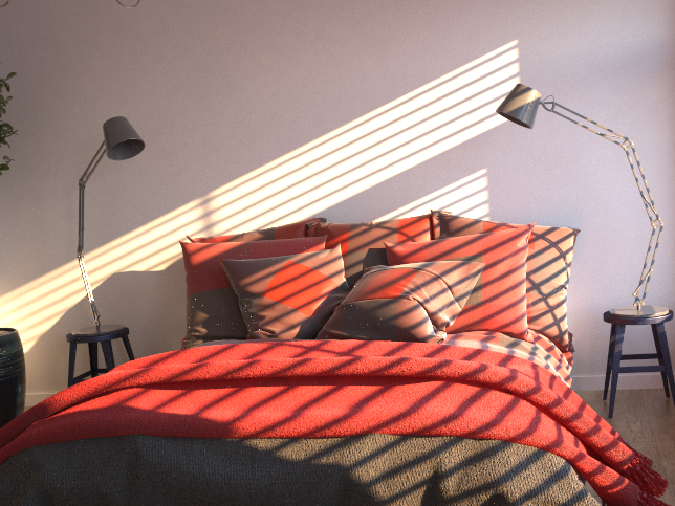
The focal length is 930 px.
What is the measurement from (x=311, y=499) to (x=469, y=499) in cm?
49

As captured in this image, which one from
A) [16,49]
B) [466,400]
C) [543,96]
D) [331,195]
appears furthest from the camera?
[16,49]

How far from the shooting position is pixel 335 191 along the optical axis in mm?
5126

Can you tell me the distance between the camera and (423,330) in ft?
12.8

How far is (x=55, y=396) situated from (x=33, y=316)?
2.40 metres

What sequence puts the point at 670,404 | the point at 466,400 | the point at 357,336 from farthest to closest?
the point at 670,404 → the point at 357,336 → the point at 466,400

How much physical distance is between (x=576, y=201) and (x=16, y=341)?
3.07m

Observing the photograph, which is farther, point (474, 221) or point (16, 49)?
point (16, 49)

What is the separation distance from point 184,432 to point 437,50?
2.69m

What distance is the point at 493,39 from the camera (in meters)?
4.85

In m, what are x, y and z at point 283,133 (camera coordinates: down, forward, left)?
(-0.65, 5.16, 0.29)

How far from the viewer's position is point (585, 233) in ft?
15.9

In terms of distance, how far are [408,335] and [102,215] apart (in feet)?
7.60

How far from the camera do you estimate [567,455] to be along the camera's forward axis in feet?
9.05

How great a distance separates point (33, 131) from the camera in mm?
5504

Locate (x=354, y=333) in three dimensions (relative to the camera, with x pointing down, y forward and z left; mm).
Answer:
(355, 4074, -76)

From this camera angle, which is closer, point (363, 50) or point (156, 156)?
point (363, 50)

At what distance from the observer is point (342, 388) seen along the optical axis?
10.4 ft

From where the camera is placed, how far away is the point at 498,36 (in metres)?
4.84

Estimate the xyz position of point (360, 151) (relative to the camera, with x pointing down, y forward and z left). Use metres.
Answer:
(-0.55, 5.07, -0.12)

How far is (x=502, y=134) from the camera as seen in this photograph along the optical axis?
4.88m

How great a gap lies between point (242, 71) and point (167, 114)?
0.50 metres

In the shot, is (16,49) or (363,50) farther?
(16,49)
